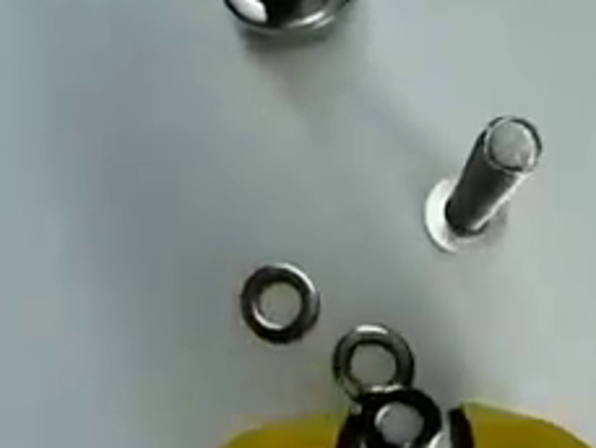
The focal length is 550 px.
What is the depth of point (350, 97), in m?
0.141
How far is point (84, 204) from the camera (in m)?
0.135
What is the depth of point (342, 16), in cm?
14.7
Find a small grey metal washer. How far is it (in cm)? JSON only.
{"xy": [274, 274], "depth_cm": 12.9}
